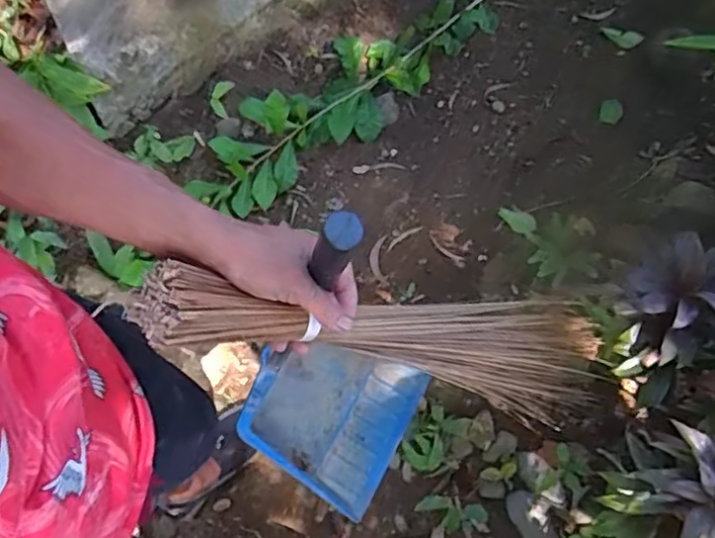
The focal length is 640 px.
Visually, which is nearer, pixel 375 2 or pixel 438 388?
pixel 438 388

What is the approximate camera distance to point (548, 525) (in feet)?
3.874

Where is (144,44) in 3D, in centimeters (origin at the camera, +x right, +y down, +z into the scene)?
(-47.9, -50.3, 145.0)

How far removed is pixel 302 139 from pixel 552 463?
2.909 ft

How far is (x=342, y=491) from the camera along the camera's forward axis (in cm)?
96.4

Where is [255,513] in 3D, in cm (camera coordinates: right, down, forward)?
(-19.7, 47.1, 124.2)

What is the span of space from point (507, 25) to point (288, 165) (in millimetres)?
683

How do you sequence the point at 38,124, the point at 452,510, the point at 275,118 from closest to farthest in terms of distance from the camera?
1. the point at 38,124
2. the point at 452,510
3. the point at 275,118

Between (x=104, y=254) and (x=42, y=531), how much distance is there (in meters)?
1.098

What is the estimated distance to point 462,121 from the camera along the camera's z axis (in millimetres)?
1577

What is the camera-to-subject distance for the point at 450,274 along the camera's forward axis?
1442mm

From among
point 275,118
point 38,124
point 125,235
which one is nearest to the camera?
point 38,124

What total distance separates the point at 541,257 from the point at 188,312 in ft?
3.487

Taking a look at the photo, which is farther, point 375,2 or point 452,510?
point 375,2

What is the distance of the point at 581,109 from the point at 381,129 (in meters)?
0.510

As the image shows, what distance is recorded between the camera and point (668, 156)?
4.992ft

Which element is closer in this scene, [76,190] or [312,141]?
[76,190]

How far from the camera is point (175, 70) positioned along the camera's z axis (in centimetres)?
143.1

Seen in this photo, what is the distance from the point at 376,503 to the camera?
124.7 cm

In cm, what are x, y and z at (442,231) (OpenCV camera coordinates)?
(19.5, -8.5, 147.3)

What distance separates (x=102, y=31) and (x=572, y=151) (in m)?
1.121

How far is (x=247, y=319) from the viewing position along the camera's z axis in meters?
0.505

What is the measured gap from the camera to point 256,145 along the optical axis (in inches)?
59.31
